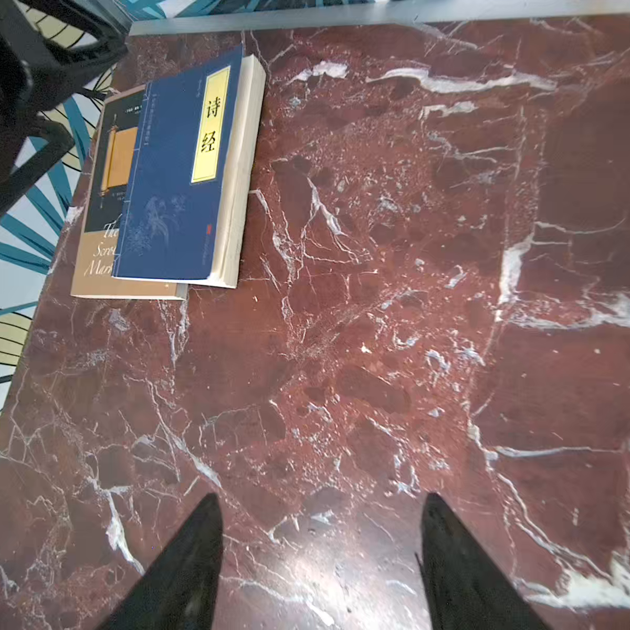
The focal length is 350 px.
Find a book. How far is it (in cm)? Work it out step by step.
Location: (189, 182)
Edge pixels: (174, 281), (204, 63)
Size in the image = √((204 - 174)² + (281 - 63)²) = 220 px
Physical size ≈ 18.4 cm
Distance from the camera = focal length · physical size / size in the image = 350 · 18.4 / 220 = 29.3 cm
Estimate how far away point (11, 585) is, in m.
0.361
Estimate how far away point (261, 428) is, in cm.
27.4
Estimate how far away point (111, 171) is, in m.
0.371
